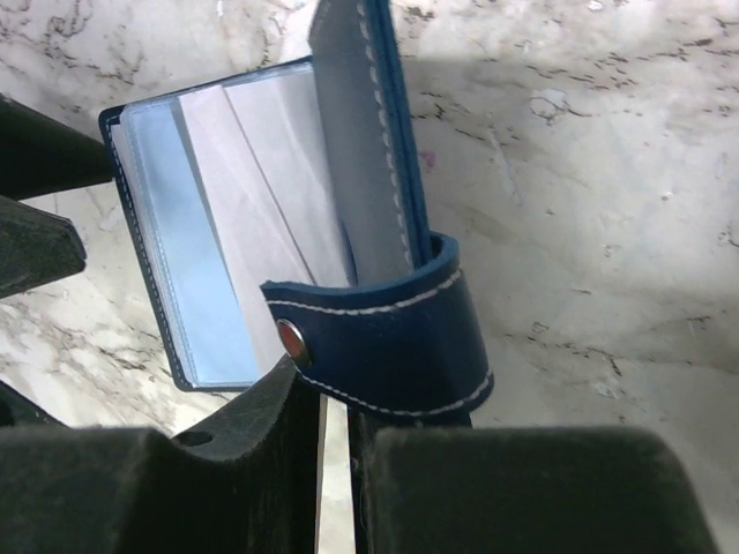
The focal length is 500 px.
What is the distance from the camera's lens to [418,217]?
0.08 meters

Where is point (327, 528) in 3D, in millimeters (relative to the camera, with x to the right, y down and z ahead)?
(-17, 100, 197)

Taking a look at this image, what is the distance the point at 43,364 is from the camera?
0.844ft

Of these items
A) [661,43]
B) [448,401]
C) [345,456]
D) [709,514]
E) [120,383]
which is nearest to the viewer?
[448,401]

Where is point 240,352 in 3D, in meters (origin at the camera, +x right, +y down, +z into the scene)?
(-0.042, 0.025, 0.163)

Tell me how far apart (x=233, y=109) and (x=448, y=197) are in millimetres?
64

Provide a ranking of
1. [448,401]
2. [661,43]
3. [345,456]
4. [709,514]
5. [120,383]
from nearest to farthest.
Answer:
[448,401] → [661,43] → [709,514] → [345,456] → [120,383]

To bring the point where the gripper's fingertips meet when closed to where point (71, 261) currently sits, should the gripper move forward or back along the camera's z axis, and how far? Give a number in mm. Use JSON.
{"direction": "back", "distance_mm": 27}

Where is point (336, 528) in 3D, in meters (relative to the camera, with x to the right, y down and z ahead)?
(-0.013, 0.099, 0.195)

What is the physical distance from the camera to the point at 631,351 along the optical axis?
0.415 ft

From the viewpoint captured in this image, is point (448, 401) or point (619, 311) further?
point (619, 311)

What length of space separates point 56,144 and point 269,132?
0.08m

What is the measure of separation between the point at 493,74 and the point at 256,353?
0.346ft

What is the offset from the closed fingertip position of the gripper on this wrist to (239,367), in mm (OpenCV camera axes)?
(-33, 11, 18)

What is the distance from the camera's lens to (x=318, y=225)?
5.44 inches

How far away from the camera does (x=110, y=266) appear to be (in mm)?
207

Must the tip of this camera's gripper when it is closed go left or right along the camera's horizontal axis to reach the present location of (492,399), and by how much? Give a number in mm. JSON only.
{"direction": "right", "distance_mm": 46}

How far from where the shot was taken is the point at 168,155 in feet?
0.50

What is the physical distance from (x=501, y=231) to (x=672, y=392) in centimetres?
5.8

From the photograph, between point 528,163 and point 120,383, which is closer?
point 528,163

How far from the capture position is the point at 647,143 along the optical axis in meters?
0.11

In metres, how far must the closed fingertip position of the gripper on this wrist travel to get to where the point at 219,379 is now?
0.05

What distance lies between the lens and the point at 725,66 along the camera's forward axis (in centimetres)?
10.2

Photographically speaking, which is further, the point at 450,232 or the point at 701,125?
the point at 450,232

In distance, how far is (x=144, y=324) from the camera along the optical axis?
209 millimetres

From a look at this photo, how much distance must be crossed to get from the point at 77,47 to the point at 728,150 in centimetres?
20.2

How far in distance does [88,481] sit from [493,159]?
116 millimetres
